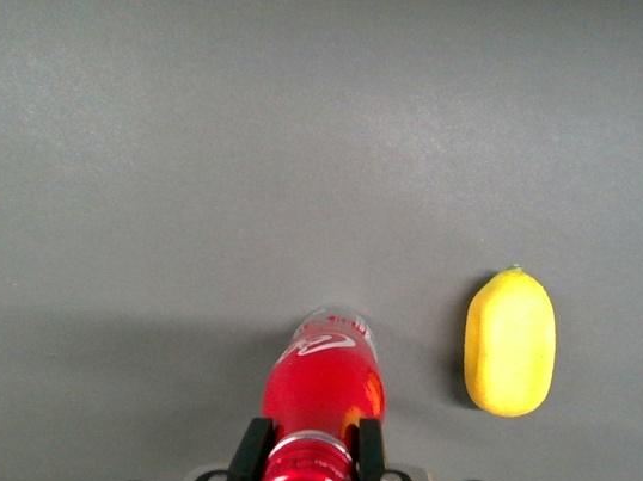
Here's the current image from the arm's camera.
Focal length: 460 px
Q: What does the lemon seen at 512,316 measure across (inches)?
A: Just about 1.9 inches.
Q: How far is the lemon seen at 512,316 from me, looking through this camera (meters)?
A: 0.255 meters from the camera.
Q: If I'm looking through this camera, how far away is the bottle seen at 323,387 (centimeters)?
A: The bottle seen at 323,387 sits about 16.0 centimeters away.
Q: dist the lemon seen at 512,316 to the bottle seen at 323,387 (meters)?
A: About 0.140 meters.
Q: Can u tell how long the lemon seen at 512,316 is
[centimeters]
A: Roughly 8.6 centimeters at its longest.
